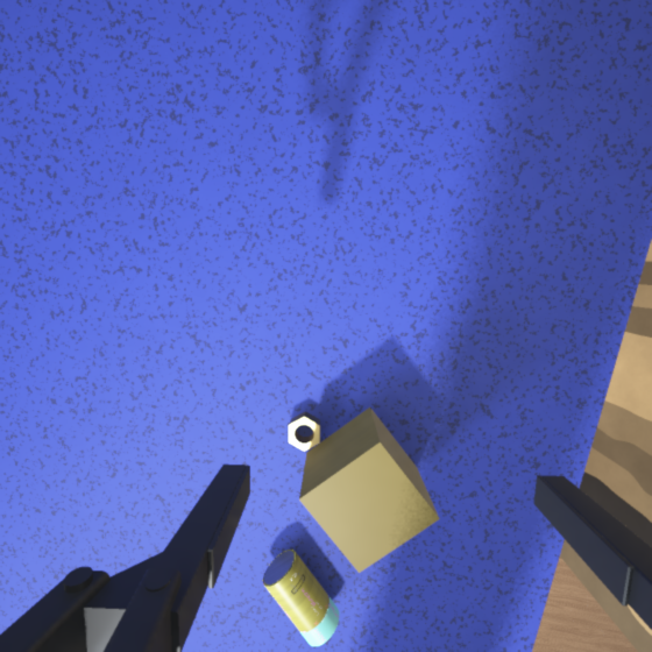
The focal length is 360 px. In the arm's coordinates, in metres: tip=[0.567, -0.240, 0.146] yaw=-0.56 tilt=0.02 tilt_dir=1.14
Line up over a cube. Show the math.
Cube: pixel (365, 490)
Where the gripper would land: (363, 382)
Offset right in the image ≈ -0.001 m
Offset up in the image ≈ -0.042 m
Image right, in the arm's axes = (cos(yaw), sin(yaw)) = (cos(-0.56), sin(-0.56)) = (0.847, -0.531)
Image up, in the arm's axes = (-sin(yaw), cos(yaw)) = (0.531, 0.847)
Move = offset right × image right + offset up × image up = -0.001 × (0.847, -0.531) + (-0.042) × (0.531, 0.847) = (-0.023, -0.035) m
Goal = tip + move = (0.567, -0.240) + (-0.023, -0.035) = (0.544, -0.275) m
Distance to move = √((-0.023)² + (-0.035)²) = 0.042 m
Lined up already (within 0.02 m)? 0.042 ≥ 0.02, so no
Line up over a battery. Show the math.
Battery: pixel (302, 597)
Where the gripper would land: (363, 382)
Offset right in the image ≈ -0.035 m
Offset up in the image ≈ -0.131 m
Image right, in the arm's axes = (cos(yaw), sin(yaw)) = (cos(-0.56), sin(-0.56)) = (0.847, -0.531)
Image up, in the arm's axes = (-sin(yaw), cos(yaw)) = (0.531, 0.847)
Move = offset right × image right + offset up × image up = -0.035 × (0.847, -0.531) + (-0.131) × (0.531, 0.847) = (-0.099, -0.092) m
Goal = tip + move = (0.567, -0.240) + (-0.099, -0.092) = (0.468, -0.332) m
Distance to move = √((-0.099)² + (-0.092)²) = 0.135 m
Lined up already (within 0.02 m)? 0.135 ≥ 0.02, so no
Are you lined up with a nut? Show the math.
Nut: pixel (300, 439)
Where the gripper would land: (363, 382)
Offset right in the image ≈ -0.038 m
Offset up in the image ≈ -0.037 m
Image right, in the arm's axes = (cos(yaw), sin(yaw)) = (cos(-0.56), sin(-0.56)) = (0.847, -0.531)
Image up, in the arm's axes = (-sin(yaw), cos(yaw)) = (0.531, 0.847)
Move = offset right × image right + offset up × image up = -0.038 × (0.847, -0.531) + (-0.037) × (0.531, 0.847) = (-0.052, -0.011) m
Goal = tip + move = (0.567, -0.240) + (-0.052, -0.011) = (0.515, -0.251) m
Distance to move = √((-0.052)² + (-0.011)²) = 0.053 m
Lined up (within 0.02 m)? 0.053 ≥ 0.02, so no
